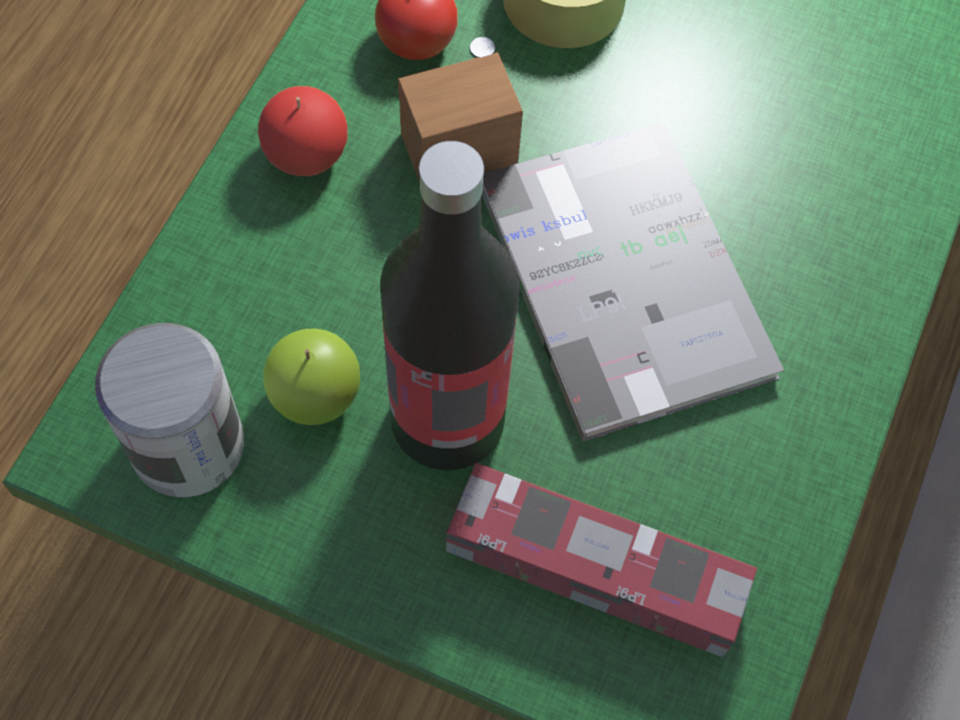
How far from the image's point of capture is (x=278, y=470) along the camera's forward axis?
2.976ft

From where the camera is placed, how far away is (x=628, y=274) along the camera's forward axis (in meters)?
0.959

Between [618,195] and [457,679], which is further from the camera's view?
[618,195]

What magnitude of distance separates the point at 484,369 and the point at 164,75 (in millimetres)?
1135

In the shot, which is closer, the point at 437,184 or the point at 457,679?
the point at 437,184

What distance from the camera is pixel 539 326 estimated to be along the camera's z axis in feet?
3.096

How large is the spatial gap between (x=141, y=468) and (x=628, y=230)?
368mm

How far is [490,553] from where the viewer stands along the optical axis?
855mm

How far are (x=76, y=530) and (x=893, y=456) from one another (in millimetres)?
913

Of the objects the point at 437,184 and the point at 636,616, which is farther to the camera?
the point at 636,616

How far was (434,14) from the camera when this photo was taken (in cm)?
100.5

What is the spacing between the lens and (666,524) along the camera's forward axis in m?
0.898

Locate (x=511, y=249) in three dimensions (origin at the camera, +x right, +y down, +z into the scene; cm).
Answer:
(2.2, -7.7, 96.5)

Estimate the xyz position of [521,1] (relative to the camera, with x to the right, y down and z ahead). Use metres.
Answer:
(0.031, -0.266, 1.033)

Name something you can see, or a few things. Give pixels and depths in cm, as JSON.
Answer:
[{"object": "block", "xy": [462, 111], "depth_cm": 95.1}, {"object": "bottle", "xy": [449, 319], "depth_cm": 72.9}]

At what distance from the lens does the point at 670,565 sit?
2.777 feet

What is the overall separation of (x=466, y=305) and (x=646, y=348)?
243 mm

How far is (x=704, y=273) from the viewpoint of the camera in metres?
0.961
